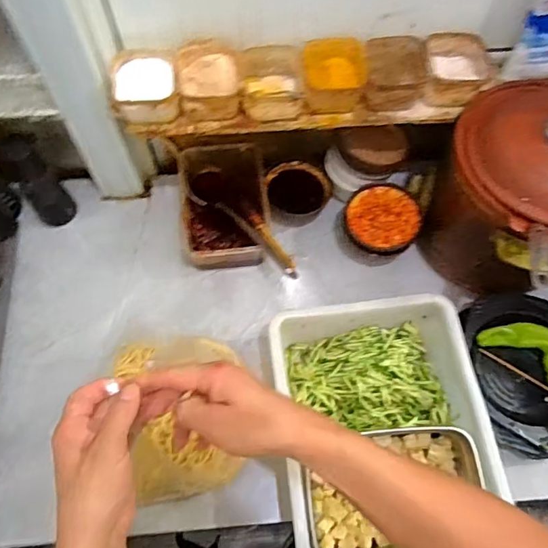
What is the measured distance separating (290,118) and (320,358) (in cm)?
33.8

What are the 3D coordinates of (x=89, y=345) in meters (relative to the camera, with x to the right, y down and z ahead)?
(-0.275, 0.105, 0.715)

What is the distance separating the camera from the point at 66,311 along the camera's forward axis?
73.7cm

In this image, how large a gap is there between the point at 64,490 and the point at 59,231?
1.718ft

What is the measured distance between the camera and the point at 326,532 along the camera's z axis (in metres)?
0.59

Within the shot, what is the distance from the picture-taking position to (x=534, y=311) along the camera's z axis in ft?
2.32

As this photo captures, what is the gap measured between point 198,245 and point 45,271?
245 millimetres

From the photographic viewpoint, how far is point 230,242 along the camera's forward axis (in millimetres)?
765

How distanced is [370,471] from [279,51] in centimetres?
51.8

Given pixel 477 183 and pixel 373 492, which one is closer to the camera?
pixel 373 492

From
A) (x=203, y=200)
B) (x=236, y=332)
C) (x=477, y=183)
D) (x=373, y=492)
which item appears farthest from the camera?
(x=203, y=200)

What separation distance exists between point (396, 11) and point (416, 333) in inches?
17.43

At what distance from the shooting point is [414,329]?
70.8 cm

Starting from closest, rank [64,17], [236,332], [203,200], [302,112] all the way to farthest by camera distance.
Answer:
[64,17] < [302,112] < [236,332] < [203,200]

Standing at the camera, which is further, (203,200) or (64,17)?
(203,200)

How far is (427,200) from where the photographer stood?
2.382 ft

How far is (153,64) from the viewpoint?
2.060 ft

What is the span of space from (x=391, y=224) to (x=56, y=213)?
54.5 cm

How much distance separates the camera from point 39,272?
758mm

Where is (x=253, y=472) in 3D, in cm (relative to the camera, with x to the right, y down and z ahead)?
(-2.8, 27.0, 65.7)

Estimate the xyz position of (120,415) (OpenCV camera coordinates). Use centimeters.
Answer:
(-12.4, 11.4, 38.8)

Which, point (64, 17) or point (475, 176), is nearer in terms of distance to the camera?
point (64, 17)

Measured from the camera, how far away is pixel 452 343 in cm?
63.7
